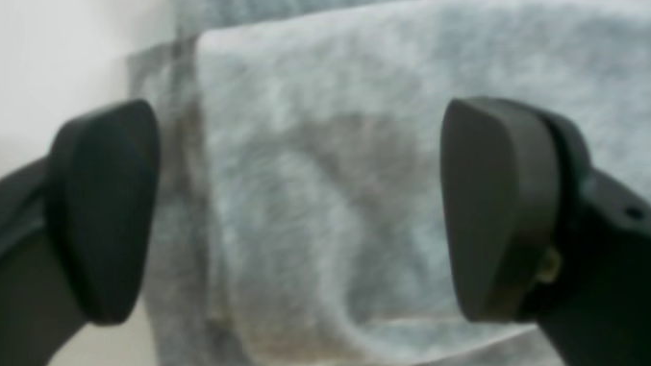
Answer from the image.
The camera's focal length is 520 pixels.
Quick check: how far is the surface at (6, 277) from the surface at (533, 178)? Tell me briefly.
Roughly 2.9 inches.

Could you check if the surface at (6, 277) is closer to the camera than 1.3 inches? Write 1 for yes and 0 for no.
0

What's the depth of the surface at (61, 213) in this frame? Tell me briefly.
That's 3.1 inches.

